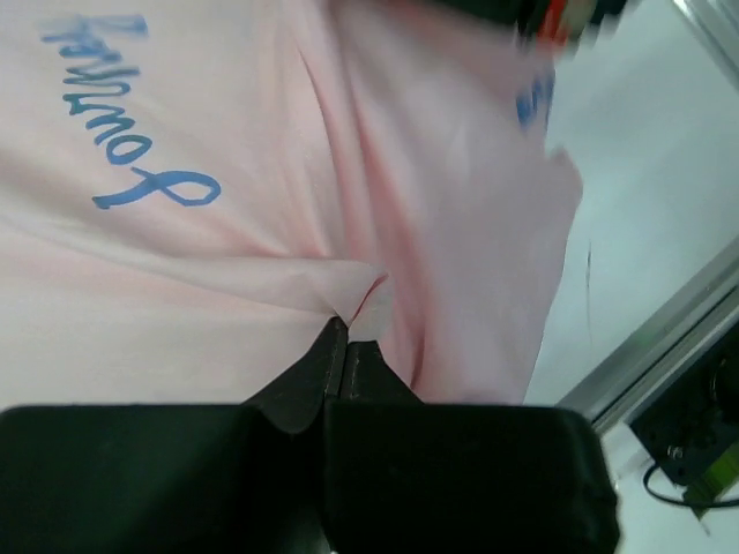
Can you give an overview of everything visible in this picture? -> A pair of black gripper jaws at the bottom pinches a pale pink cloth with blue handwriting on it. The cloth lies over a white surface with metal strips along the right side. Another dark object with a bit of red is partly visible at the top, and there is a black cable at the lower right.
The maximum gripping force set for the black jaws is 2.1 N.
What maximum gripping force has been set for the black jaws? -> The maximum gripping force is set to 2.1 N.
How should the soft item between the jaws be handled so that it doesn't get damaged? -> Hold it with a firm but gentle pinch and move it slowly, so that it doesn't tear or snag.
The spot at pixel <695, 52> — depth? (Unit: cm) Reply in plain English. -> 42.3 centimeters from the camera.
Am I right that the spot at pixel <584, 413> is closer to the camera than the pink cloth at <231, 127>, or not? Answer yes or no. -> No.
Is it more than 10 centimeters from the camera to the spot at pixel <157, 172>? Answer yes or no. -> Yes.
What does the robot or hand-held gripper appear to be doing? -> It appears to be gripping and manipulating a piece of cloth, perhaps to fold or spread it.
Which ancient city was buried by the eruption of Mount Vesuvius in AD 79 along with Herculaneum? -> Pompeii
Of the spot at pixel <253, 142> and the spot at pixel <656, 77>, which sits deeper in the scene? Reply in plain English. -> I'd go with the spot at pixel <656, 77>.
